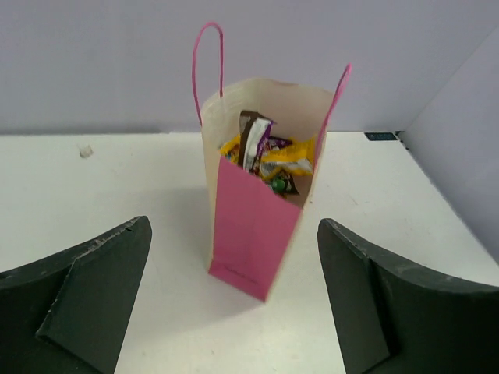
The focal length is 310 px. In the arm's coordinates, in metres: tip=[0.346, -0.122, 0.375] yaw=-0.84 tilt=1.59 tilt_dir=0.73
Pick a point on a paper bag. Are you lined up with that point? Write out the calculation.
Paper bag: pixel (253, 221)
Where the gripper would land if lowered straight down: (173, 366)
Gap right in the image ≈ 0.056 m
Gap up in the image ≈ 0.112 m
Image right, in the arm's axes = (cos(yaw), sin(yaw)) = (cos(-0.84), sin(-0.84)) = (0.667, -0.745)
Image up, in the arm's axes = (-sin(yaw), cos(yaw)) = (0.745, 0.667)
Move = gap right × image right + gap up × image up = 0.056 × (0.667, -0.745) + 0.112 × (0.745, 0.667) = (0.121, 0.033) m
New position = tip + move = (0.346, -0.122) + (0.121, 0.033) = (0.467, -0.089) m
Length of the move = √(0.121² + 0.033²) = 0.125 m
Lined up (within 0.02 m)? 0.125 ≥ 0.02, so no
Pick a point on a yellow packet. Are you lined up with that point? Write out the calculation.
Yellow packet: pixel (293, 159)
Where the gripper would land if lowered straight down: (173, 366)
Gap right in the image ≈ 0.111 m
Gap up in the image ≈ 0.217 m
Image right, in the arm's axes = (cos(yaw), sin(yaw)) = (cos(-0.84), sin(-0.84)) = (0.667, -0.745)
Image up, in the arm's axes = (-sin(yaw), cos(yaw)) = (0.745, 0.667)
Move = gap right × image right + gap up × image up = 0.111 × (0.667, -0.745) + 0.217 × (0.745, 0.667) = (0.236, 0.062) m
New position = tip + move = (0.346, -0.122) + (0.236, 0.062) = (0.582, -0.060) m
Length of the move = √(0.236² + 0.062²) = 0.244 m
Lined up (within 0.02 m)? 0.244 ≥ 0.02, so no
